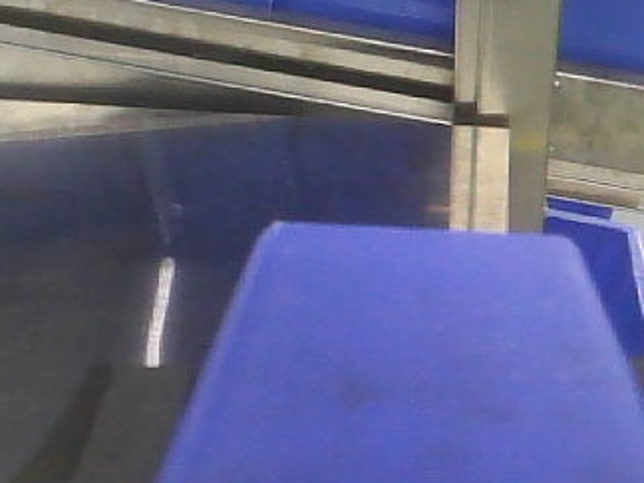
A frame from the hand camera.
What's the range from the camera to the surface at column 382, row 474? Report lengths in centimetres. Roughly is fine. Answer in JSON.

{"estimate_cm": 8}

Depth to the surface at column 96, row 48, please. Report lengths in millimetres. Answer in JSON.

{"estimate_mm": 664}

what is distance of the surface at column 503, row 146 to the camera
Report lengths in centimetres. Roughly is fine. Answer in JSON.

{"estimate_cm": 59}

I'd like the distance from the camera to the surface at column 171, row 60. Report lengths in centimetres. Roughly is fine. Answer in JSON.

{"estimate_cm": 66}

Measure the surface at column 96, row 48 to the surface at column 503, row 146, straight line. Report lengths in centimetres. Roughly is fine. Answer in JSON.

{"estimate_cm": 28}

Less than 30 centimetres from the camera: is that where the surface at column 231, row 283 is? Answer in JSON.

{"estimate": false}

